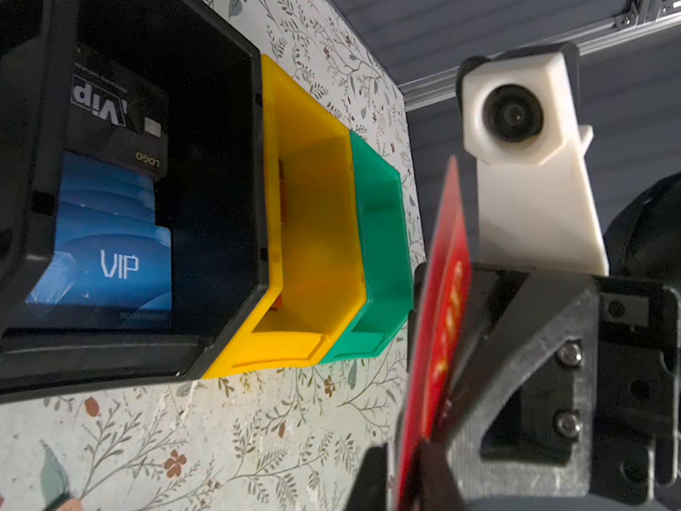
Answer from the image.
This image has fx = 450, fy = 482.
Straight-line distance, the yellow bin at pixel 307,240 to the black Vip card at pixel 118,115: 6.5 in.
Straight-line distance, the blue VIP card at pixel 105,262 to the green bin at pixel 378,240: 11.4 in.
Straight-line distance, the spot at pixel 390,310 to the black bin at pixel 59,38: 14.1 in.
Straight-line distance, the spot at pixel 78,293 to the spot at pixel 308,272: 6.9 in.
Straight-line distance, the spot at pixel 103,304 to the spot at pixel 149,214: 2.1 in.
